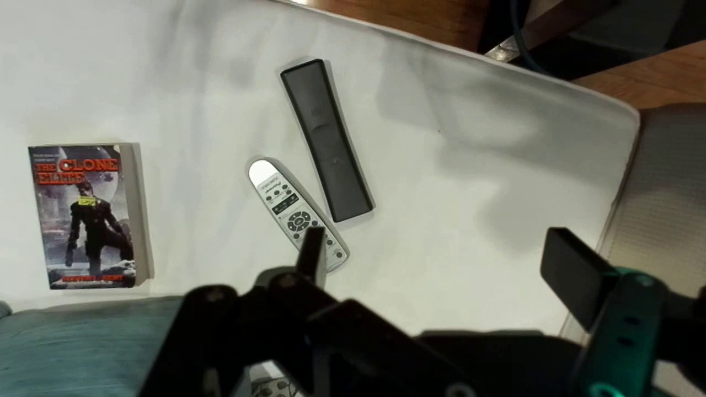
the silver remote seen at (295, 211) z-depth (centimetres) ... 50.7
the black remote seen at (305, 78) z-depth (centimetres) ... 46.9
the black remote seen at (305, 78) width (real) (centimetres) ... 4.6
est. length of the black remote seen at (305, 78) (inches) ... 7.5
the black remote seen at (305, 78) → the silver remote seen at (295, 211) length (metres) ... 0.161
